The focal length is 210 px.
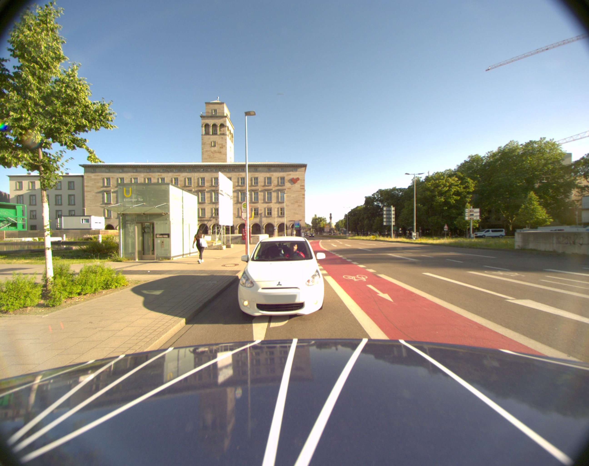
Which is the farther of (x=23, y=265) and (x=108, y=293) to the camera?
(x=23, y=265)

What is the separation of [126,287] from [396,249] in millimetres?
17880

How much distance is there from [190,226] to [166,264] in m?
3.47

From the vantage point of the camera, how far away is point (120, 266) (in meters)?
10.1

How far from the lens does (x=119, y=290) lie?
5701 mm

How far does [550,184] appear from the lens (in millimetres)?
49040

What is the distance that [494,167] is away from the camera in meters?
56.4

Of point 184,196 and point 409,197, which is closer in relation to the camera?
point 184,196

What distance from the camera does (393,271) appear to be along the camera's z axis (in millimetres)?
8507

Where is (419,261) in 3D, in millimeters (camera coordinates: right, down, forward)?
(6458, 1353, 10799)

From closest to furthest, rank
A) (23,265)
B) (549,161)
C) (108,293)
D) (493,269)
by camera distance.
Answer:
(108,293), (493,269), (23,265), (549,161)

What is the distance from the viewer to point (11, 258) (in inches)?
475

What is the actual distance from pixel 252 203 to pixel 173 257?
150 ft

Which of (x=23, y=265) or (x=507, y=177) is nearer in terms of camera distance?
(x=23, y=265)

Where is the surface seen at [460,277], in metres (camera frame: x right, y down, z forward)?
(5.68, 1.43, 7.13)

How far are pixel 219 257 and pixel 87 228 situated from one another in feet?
164

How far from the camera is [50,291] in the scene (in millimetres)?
4546

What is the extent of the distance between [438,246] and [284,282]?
1965cm

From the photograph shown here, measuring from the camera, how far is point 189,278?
7.36 m

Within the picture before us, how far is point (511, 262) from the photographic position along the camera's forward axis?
9.54 metres

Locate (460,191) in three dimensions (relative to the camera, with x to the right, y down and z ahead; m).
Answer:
(40.99, -10.90, 51.38)

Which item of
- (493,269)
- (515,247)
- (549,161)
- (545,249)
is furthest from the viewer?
(549,161)

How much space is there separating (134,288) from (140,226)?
706cm
